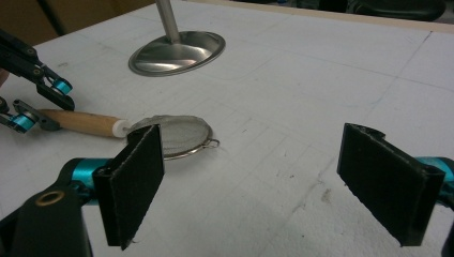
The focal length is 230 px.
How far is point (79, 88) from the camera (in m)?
0.313
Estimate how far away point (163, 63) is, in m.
0.319
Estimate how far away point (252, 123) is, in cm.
21.0
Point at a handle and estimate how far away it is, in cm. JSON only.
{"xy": [80, 122], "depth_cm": 22.4}
